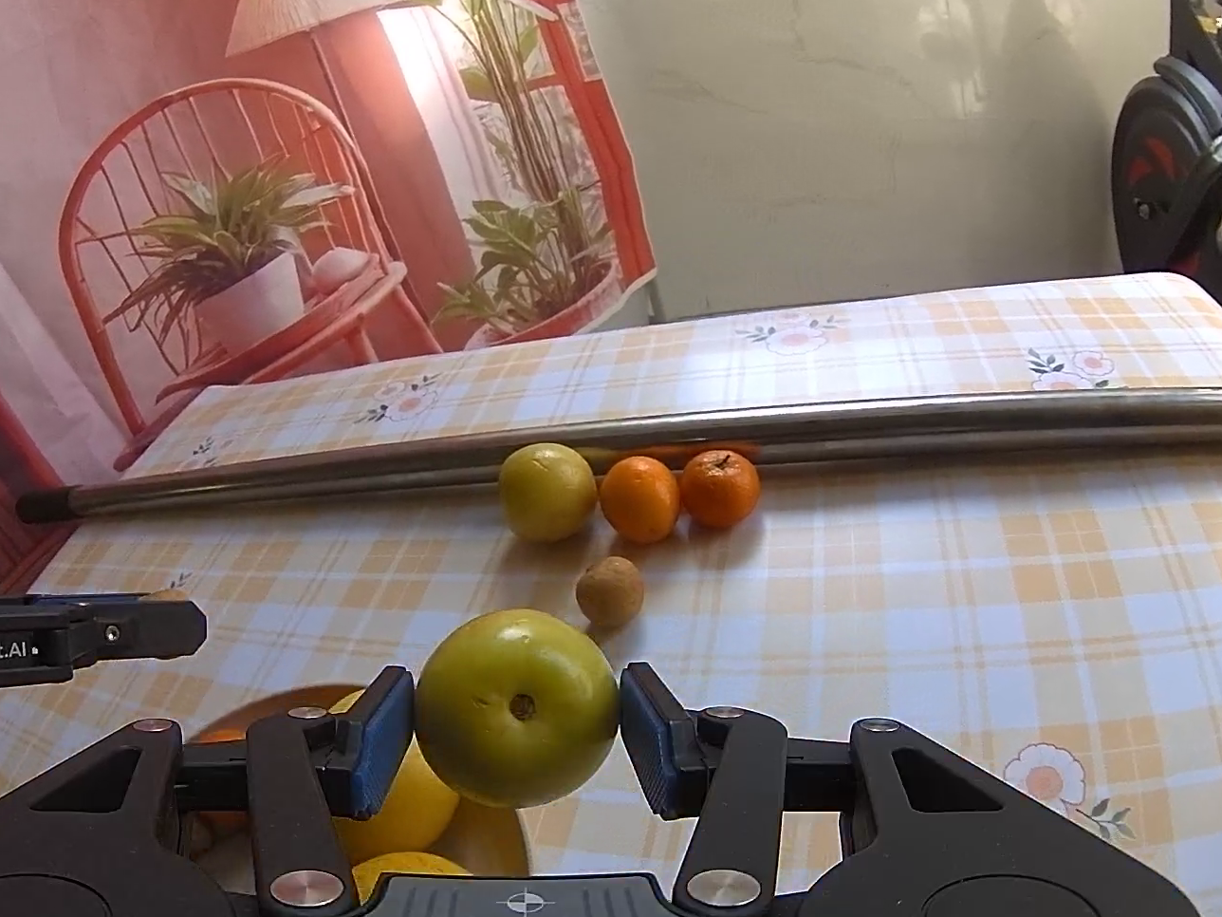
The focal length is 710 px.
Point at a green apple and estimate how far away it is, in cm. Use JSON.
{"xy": [514, 710], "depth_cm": 12.5}
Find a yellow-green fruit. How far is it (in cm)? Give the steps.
Position in the image: (546, 487)
Opposite edges: (538, 444), (559, 540)
Size in pixels = √((559 - 538)² + (540 - 444)²) = 98 px
True size ≈ 4.5 cm
Depth = focal length × true size / size in pixels = 710 × 4.5 / 98 = 32.6 cm
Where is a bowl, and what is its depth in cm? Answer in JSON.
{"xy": [483, 838], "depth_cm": 21.9}
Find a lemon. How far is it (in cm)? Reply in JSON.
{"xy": [419, 804], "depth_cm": 21.0}
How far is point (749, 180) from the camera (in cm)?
121.6
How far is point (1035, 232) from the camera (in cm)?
106.7
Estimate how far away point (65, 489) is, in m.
0.57
